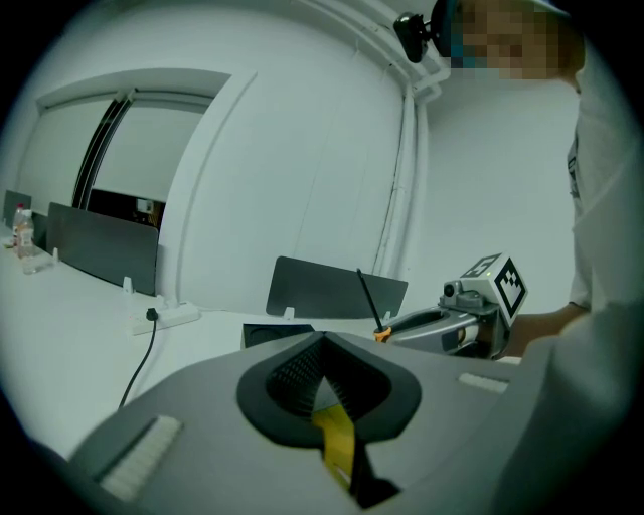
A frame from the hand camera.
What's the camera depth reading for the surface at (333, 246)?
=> 29.7 in
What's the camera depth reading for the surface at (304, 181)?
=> 25.6 in
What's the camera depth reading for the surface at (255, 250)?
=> 23.7 in
